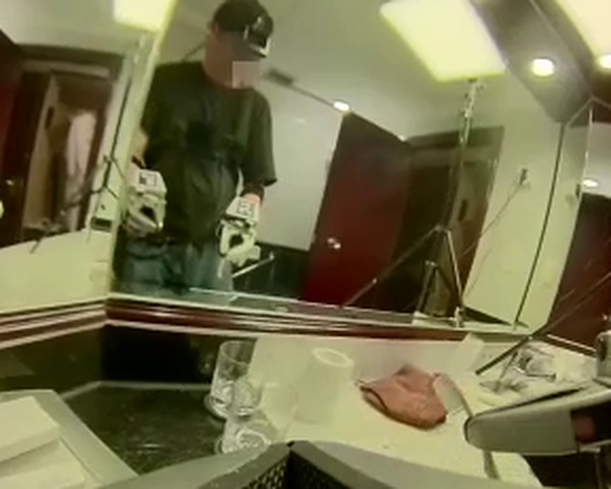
depth of the spot at pixel 506,284
[meters] Reply in plain English.

I'd estimate 1.55 m.

Estimate how far from the lens the spot at pixel 483,291 is. [meters] Reply in plain English.

Somewhere near 1.65 m.

What is the depth separation between the spot at pixel 535,140 and the spot at pixel 442,168, the farther of the two? [meters] Reply in plain English.

Looks like 0.59 m.

Give the depth of the spot at pixel 360,138 relative to the camera. [meters] Reply in plain English.

The spot at pixel 360,138 sits about 2.11 m away.

What's the distance to the spot at pixel 294,98 from the camera position? [meters] Reply in plain English.

The depth is 2.27 m.

Could you estimate how far the spot at pixel 544,477 is from the camera? [meters] Reply in plain English.

About 0.17 m.

